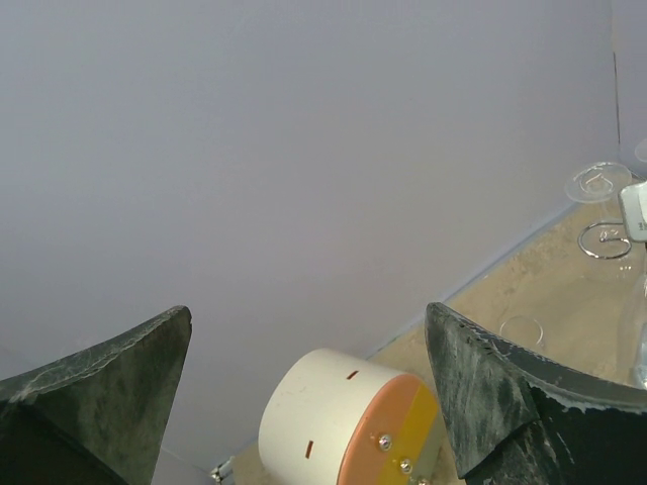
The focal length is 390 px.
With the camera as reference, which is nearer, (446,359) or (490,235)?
(446,359)

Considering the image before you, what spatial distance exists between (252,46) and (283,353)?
56.5 cm

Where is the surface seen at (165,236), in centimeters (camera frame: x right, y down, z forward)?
(-26.2, -1.4, 62.8)

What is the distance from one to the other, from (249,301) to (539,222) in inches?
26.98

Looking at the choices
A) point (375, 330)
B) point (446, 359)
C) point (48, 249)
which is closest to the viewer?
point (446, 359)

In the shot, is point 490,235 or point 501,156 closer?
point 501,156

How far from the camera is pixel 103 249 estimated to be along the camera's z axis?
0.601 meters

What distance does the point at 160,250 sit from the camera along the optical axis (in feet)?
2.077

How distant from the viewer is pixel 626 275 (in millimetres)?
734

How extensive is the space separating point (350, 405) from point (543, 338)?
423 mm

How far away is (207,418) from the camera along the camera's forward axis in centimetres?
81.0

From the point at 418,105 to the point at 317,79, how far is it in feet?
0.627

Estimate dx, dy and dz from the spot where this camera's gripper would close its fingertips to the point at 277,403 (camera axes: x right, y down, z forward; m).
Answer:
(-0.068, 0.211, 0.437)

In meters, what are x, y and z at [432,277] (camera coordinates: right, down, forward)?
(0.229, 0.069, 0.870)

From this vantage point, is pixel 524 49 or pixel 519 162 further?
pixel 519 162

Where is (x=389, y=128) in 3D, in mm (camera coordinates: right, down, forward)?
(107, -206, 690)

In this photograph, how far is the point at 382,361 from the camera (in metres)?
0.854

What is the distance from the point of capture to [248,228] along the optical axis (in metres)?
0.673

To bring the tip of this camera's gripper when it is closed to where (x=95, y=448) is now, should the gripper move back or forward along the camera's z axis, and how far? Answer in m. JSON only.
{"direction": "back", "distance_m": 0.061}

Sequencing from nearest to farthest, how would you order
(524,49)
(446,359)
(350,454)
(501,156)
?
1. (446,359)
2. (350,454)
3. (524,49)
4. (501,156)

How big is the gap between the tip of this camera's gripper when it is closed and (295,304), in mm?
632

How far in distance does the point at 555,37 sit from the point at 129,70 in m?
0.741

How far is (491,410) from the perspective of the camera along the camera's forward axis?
9.0cm

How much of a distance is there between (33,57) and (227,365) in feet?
1.889

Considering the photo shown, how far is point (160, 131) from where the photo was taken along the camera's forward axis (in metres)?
0.565

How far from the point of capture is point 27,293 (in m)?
0.587

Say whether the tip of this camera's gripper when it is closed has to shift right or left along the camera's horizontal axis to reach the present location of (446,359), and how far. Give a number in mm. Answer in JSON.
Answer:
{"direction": "right", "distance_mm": 45}
